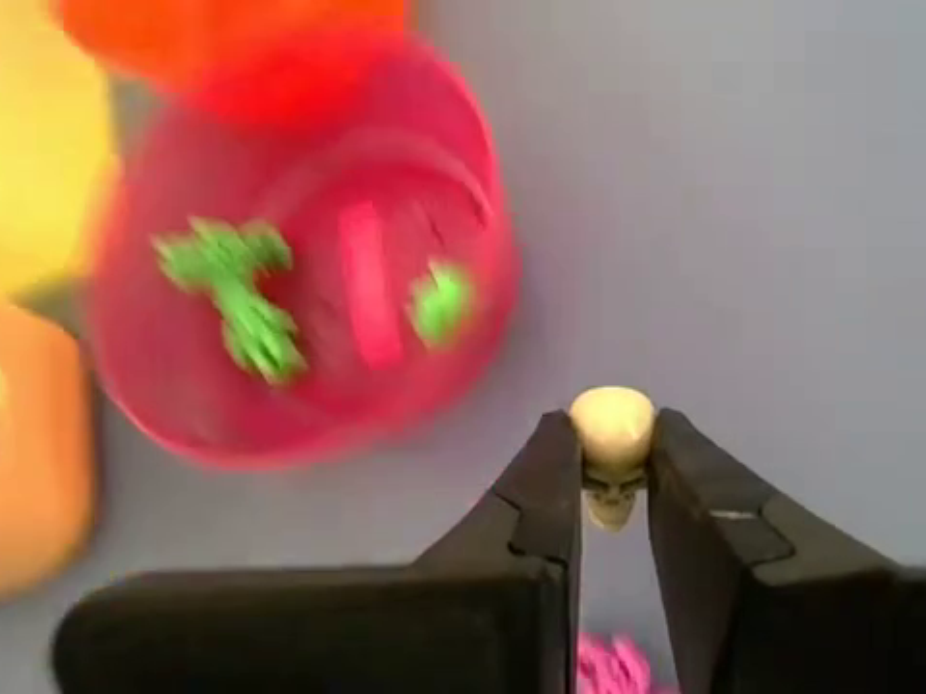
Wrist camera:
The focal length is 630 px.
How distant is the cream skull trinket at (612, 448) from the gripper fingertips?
I'd put it at 11mm.
